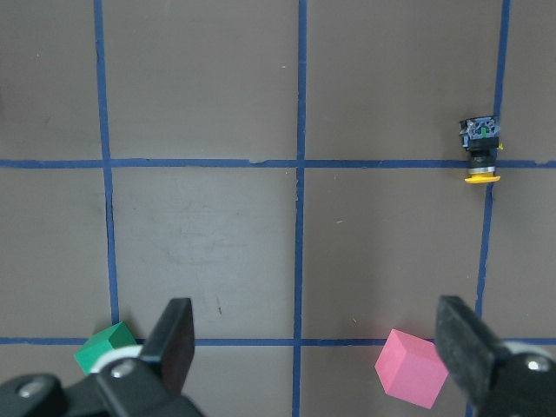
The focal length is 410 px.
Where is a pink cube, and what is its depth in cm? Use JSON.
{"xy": [410, 368], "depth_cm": 47.5}
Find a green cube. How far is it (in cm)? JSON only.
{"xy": [116, 336], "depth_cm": 50.1}
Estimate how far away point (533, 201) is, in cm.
51.2
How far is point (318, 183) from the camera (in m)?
0.51
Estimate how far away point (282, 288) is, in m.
0.53
